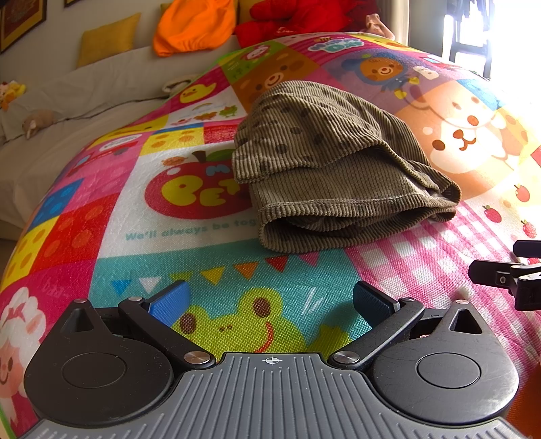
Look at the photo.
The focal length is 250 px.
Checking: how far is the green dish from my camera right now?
not in view

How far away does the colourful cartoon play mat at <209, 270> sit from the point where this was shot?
about 16.6 centimetres

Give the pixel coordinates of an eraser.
not in the image

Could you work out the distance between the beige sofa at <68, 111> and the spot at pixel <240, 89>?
about 111.4 centimetres

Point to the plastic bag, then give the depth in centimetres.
not in view

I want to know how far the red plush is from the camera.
about 68.1 centimetres

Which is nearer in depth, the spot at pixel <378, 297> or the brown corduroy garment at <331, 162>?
the spot at pixel <378, 297>

